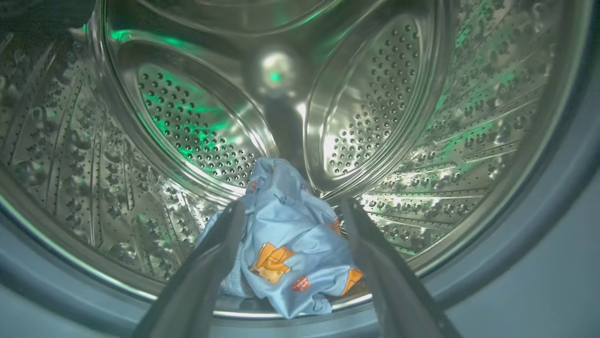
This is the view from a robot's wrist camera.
Of point <510, 251> and point <196, 37>, the camera is closer to point <510, 251>.
In this image, the depth of point <472, 167> is roughly 0.286 meters.
Comparing how far point <254, 53> and point <309, 255> are from the camera, the farther is point <254, 53>.
The depth of point <235, 46> is 0.331 meters.
Between point <510, 251> and point <235, 46>, the distance is 0.377 meters.
The estimated depth of point <300, 48> from the camera is 0.340 meters.
